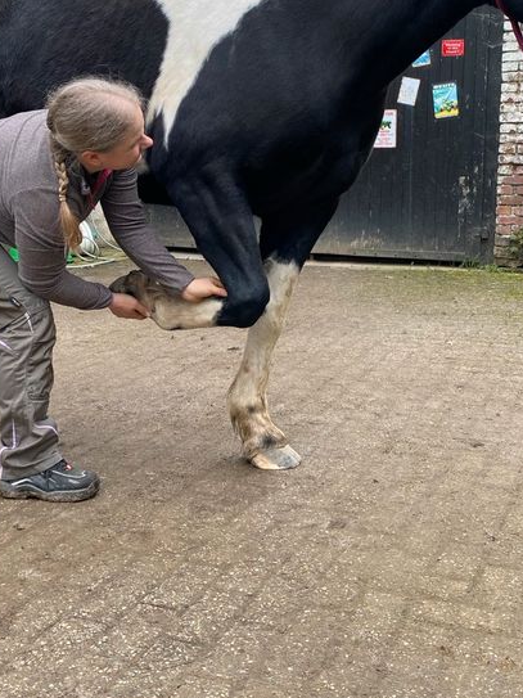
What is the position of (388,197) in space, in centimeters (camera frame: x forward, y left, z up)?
(843, -124, 147)

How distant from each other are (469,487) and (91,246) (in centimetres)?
636

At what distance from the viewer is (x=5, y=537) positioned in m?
2.60

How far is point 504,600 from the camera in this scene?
224cm

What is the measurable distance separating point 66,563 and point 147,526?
31 cm

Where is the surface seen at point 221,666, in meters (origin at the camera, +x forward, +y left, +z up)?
(1.96, 0.08, -0.68)

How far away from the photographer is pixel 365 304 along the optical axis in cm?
659

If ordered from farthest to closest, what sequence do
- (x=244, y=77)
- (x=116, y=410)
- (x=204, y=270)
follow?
(x=204, y=270)
(x=116, y=410)
(x=244, y=77)

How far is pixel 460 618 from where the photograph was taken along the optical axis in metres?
2.15

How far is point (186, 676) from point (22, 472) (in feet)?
3.81

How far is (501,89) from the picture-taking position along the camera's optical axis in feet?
25.7

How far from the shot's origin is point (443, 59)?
8.02 m

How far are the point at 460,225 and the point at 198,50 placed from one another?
5865 millimetres

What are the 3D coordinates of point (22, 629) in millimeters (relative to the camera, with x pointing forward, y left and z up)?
(2112, 550, -641)

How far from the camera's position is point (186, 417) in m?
3.85

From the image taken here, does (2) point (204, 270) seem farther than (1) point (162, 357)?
Yes

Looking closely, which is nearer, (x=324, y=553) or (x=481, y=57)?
(x=324, y=553)

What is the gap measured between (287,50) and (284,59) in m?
0.03

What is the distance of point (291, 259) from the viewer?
3.08m

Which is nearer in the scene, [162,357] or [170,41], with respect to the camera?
[170,41]

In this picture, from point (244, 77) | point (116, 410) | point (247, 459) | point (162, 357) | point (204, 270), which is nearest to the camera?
point (244, 77)

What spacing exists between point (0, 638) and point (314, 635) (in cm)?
71

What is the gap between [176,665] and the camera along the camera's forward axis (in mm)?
1968
